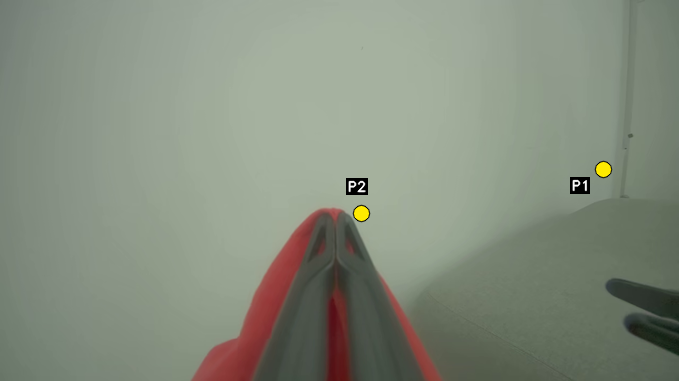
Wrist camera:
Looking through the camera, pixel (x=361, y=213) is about 65 cm away.
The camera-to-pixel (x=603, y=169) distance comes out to 119 cm.
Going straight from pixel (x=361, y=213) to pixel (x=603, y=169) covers 134 cm.
